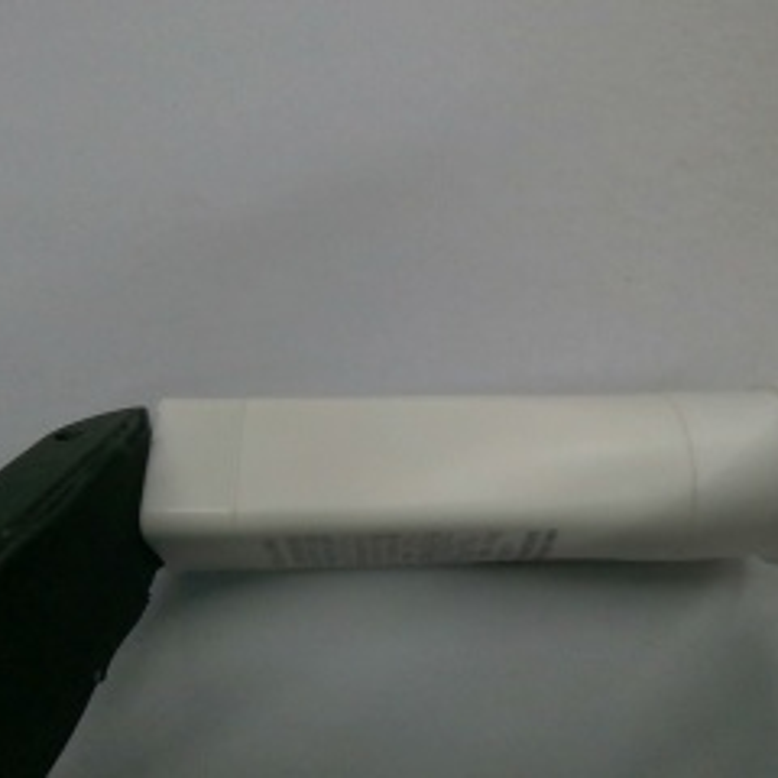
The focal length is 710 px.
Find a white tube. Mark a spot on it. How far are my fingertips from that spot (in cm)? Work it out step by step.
Where the fingertips would meet: pixel (475, 436), depth: about 11.4 cm
White tube: pixel (384, 481), depth: about 8.1 cm
Forward = object depth - fingertip depth = 8.1 - 11.4 = -3.3 cm
Right of the fingertips: about -1.3 cm
Down from the fingertips: about 0.3 cm
Total distance = sqrt(forward^2 + right^2 + down^2) = sqrt((-3.3)^2 + (-1.3)^2 + 0.3^2) = 3.6 cm
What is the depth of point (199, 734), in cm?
9.4
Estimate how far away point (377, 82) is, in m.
0.16
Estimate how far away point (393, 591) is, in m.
0.11
